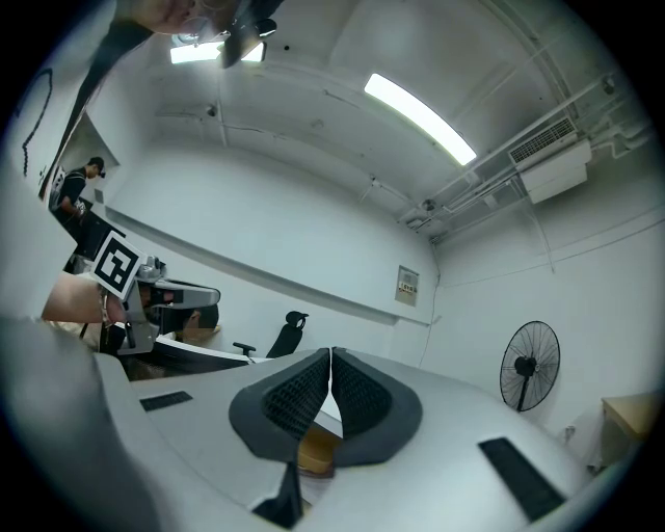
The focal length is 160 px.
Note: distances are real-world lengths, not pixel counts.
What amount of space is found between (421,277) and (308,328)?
1.961 m

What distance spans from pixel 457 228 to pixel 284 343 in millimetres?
3127

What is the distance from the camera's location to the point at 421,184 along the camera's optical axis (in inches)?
79.42

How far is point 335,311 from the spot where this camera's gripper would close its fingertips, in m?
1.878

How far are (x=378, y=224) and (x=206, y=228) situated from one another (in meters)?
2.342

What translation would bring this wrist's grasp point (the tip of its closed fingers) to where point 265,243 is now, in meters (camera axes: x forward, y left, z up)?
(1.589, 0.770, 0.323)

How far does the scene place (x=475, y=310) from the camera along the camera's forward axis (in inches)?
66.05

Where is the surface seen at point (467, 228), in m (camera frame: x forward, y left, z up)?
(2.151, -2.294, 0.672)

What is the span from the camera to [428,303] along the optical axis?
7.696ft

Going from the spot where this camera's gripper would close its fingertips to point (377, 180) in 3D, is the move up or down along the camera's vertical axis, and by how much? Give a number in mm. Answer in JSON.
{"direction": "up", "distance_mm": 1193}

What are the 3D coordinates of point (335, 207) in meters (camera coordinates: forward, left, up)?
(2.122, -0.026, 0.848)

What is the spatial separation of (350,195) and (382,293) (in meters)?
1.534

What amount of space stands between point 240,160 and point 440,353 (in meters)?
4.086

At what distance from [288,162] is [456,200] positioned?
100.27 inches

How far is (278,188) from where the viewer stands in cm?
190.0

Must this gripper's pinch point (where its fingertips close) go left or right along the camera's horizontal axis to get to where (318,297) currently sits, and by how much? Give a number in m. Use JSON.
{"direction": "left", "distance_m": 0.174}

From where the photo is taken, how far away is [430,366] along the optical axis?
6.307 feet

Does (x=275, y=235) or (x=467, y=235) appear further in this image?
(x=467, y=235)

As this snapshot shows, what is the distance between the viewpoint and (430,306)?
7.713 ft

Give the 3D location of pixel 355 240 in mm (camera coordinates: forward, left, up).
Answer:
(2112, -311, 367)

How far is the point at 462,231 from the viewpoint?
222.5 cm

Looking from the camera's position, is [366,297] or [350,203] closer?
[366,297]

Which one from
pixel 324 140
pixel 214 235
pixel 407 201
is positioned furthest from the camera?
pixel 407 201

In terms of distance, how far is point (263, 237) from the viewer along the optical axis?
1.701 m

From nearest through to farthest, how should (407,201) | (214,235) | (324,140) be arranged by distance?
(214,235) < (324,140) < (407,201)

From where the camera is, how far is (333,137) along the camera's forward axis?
173.8 centimetres

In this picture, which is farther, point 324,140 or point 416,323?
point 416,323
